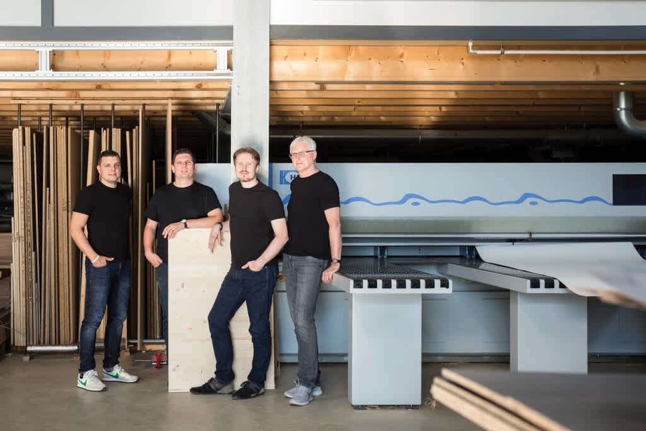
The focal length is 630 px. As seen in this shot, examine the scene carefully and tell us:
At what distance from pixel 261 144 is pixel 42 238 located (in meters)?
2.21

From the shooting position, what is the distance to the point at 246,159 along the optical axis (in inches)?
135

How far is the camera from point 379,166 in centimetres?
443

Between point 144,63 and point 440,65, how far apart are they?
6.53ft

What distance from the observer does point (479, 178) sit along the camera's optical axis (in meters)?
4.46

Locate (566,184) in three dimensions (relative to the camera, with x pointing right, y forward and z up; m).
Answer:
(1.75, 4.50, 0.22)

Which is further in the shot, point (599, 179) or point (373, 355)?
point (599, 179)

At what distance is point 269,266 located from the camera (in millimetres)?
3520

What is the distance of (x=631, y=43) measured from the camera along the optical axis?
4047 mm

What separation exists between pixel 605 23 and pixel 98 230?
11.1ft

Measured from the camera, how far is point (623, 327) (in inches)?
181

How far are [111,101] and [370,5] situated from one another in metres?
2.46

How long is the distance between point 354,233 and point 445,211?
66 centimetres

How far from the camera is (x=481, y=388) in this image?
149 centimetres

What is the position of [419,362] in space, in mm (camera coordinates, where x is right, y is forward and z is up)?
(528, 3420, -802)

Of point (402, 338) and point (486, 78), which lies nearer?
point (402, 338)

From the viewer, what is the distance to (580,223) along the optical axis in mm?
4508

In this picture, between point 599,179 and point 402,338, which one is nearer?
point 402,338

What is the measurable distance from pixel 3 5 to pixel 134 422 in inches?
106

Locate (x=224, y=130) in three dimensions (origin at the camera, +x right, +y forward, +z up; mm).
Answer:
(-919, 5832, 786)

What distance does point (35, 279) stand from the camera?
16.1ft
